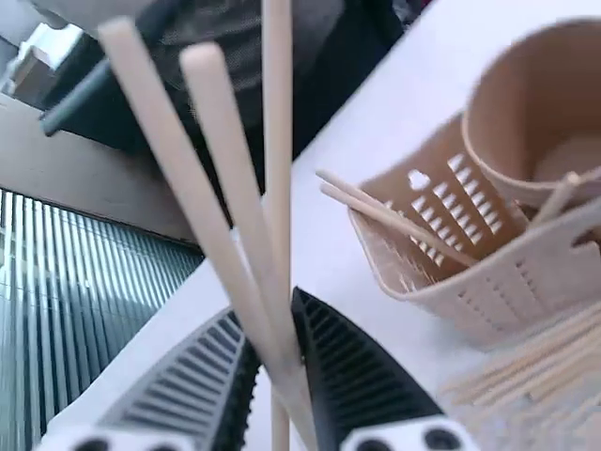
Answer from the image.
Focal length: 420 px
The distance from the camera to point (x=85, y=148) comes out to 117.6 cm.
Measured from the camera, the perforated basket at (x=488, y=282) is 21.7 cm away.
In this photo, of point (x=63, y=54) and point (x=559, y=303), the one closer to the camera is point (x=559, y=303).
Looking at point (x=392, y=272) and point (x=339, y=293), the one further back is point (x=339, y=293).
From where the picture was taken, point (x=491, y=217) is about 29.4 cm away.
Point (x=480, y=48) has a depth from the camera of 40.6 cm.
